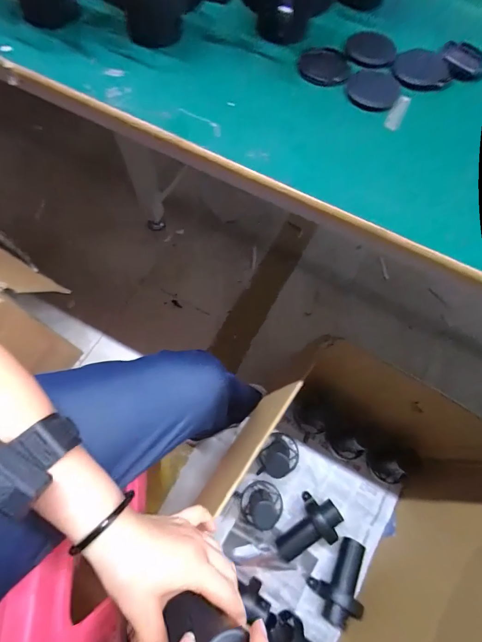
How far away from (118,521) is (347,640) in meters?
0.784

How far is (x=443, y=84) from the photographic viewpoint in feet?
1.068

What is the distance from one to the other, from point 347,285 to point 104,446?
1003 millimetres

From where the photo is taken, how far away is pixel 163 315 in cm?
103.0

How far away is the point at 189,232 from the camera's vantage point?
3.710ft

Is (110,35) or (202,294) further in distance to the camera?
(202,294)

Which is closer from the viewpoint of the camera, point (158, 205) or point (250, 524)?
point (250, 524)

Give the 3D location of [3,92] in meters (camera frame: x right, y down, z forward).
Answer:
(-0.821, -0.794, 1.144)

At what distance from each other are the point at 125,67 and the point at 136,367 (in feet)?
1.066

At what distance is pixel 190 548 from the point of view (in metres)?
0.275

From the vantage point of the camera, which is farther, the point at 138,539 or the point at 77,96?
the point at 77,96

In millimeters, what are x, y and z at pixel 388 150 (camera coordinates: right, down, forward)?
(154, -178, 345)

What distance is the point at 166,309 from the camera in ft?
3.410

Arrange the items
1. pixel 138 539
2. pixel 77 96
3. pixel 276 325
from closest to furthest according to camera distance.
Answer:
pixel 138 539
pixel 77 96
pixel 276 325

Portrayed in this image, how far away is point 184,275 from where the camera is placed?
1.093 metres

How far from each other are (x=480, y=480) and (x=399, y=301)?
21.78 inches

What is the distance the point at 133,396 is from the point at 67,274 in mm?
958

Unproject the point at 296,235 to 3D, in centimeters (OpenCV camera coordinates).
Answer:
(19.1, -29.4, 113.5)

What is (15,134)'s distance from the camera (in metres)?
1.236

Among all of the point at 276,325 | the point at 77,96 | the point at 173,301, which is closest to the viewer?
the point at 77,96

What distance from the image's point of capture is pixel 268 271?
108.9 cm

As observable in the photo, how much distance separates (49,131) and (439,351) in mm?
1583

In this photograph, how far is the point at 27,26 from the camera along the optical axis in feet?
1.069
